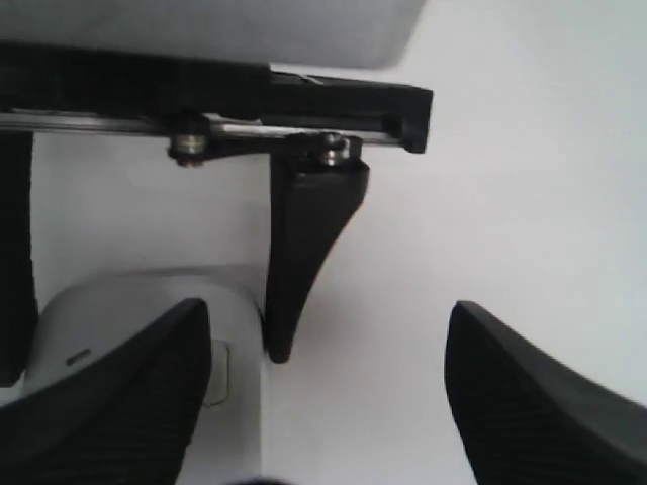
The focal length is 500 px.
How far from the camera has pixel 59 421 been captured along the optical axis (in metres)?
0.064

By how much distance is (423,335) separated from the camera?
0.192 metres

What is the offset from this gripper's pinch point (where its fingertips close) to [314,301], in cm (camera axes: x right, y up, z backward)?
(-0.4, 0.2, -7.5)

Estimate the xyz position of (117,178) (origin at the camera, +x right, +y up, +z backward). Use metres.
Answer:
(-0.089, 0.019, -0.217)

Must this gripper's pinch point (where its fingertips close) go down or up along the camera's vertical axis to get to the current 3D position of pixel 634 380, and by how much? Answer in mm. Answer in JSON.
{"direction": "down", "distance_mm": 26}

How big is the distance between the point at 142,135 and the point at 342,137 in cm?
5.8

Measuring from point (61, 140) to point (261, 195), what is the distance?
93 mm

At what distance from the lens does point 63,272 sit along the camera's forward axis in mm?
196

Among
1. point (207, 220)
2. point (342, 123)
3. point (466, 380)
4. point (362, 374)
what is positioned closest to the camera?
point (466, 380)

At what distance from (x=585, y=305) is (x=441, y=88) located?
0.403ft

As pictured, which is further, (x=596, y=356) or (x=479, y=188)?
(x=479, y=188)

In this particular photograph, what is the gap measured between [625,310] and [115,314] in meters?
0.192

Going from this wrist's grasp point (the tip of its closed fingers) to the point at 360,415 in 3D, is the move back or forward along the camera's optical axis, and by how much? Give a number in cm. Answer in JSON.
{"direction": "forward", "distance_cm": 5.7}

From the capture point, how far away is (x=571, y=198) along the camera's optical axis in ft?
0.743

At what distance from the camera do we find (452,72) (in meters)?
0.260

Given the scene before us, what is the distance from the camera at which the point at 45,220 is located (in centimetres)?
20.6

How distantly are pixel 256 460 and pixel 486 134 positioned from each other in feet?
0.579

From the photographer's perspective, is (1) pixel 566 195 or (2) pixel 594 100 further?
(2) pixel 594 100

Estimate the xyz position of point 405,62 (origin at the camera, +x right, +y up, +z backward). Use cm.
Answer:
(4.4, 8.3, -26.1)

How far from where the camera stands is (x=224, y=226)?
0.210 metres

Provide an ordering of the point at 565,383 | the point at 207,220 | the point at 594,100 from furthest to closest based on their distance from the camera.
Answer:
the point at 594,100
the point at 207,220
the point at 565,383

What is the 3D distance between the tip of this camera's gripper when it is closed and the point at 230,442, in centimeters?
4.9

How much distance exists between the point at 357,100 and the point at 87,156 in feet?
0.455

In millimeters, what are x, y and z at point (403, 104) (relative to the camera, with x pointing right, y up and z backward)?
(24, 34, -147)

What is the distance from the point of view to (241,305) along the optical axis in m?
0.166

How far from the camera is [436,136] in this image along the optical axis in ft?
0.783

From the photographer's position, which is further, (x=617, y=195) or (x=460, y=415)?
(x=617, y=195)
